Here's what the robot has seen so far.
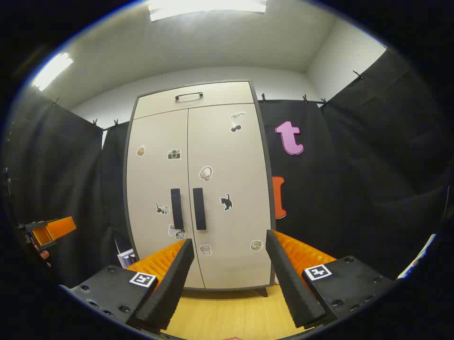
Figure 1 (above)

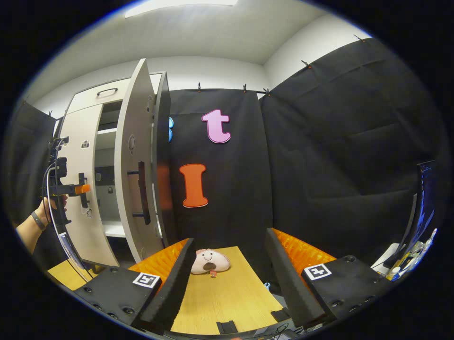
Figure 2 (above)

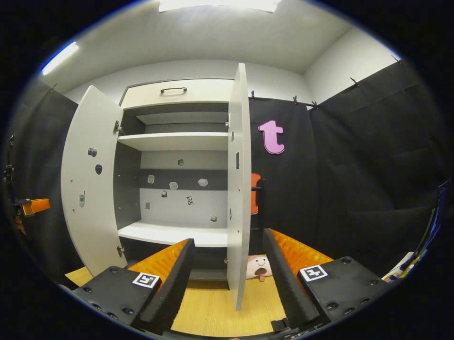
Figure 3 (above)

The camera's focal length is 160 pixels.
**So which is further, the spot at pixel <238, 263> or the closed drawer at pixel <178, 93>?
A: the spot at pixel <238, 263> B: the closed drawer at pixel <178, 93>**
B

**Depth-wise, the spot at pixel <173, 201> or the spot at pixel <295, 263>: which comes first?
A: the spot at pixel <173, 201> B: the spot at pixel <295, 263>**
B

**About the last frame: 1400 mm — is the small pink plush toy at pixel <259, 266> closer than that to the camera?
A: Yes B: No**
A

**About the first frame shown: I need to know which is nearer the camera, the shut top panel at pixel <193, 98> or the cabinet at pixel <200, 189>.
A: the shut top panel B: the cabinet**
B

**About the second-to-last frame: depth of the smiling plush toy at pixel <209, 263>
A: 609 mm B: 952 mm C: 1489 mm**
A

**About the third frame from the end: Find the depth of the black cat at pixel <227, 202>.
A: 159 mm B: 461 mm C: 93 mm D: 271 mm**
B

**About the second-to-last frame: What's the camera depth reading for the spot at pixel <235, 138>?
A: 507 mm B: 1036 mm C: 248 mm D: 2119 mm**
B

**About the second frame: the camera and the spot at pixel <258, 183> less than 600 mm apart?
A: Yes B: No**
B

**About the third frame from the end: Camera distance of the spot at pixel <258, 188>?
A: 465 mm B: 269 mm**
A

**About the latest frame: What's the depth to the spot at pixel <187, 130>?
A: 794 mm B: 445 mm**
A

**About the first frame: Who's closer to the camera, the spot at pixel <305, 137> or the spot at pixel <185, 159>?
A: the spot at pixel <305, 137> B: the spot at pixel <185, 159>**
B

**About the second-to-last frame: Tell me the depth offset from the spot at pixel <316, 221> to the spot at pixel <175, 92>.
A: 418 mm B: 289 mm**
B

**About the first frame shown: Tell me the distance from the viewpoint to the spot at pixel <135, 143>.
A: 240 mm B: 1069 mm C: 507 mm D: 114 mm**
C

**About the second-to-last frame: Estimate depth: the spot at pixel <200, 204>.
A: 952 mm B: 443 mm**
A

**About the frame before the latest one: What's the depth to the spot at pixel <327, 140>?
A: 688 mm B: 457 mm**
A

